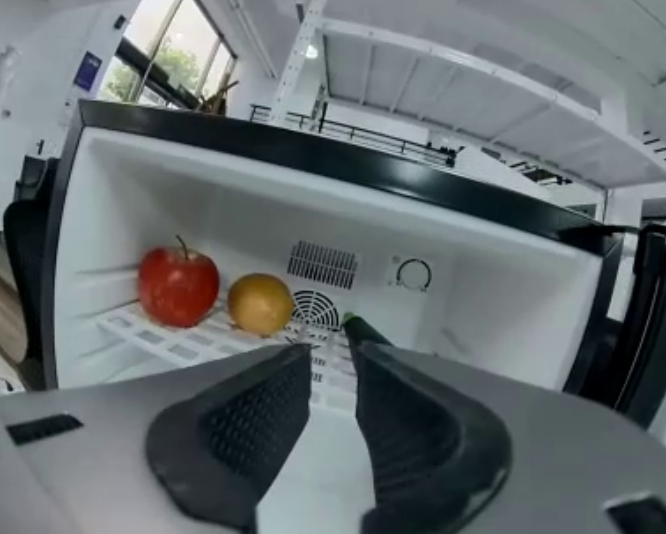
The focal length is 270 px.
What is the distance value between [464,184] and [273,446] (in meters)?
0.149

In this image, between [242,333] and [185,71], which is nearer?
[242,333]

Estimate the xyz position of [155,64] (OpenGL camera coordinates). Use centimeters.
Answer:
(-304.5, 324.4, -314.6)

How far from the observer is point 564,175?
124.1 centimetres

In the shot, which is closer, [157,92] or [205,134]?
[205,134]

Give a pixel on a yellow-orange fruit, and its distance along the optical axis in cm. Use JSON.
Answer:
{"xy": [261, 302], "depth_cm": 25.3}

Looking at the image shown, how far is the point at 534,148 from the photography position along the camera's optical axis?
3.713 ft

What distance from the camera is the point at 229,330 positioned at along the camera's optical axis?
271 millimetres

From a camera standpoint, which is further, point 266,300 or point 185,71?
point 185,71

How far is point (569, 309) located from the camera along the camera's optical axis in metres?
0.148

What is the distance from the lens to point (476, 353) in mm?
249

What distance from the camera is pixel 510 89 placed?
0.704 m

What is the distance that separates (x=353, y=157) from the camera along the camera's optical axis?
5.11 inches

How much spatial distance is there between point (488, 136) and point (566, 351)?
4.743 feet

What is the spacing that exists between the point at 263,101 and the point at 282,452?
751.3 cm

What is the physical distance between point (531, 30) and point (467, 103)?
0.991m

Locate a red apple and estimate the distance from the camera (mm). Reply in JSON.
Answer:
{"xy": [175, 284], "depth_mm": 217}

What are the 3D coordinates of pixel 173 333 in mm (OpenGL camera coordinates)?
(-146, -66, -229)

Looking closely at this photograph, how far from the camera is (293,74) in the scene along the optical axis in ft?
2.247
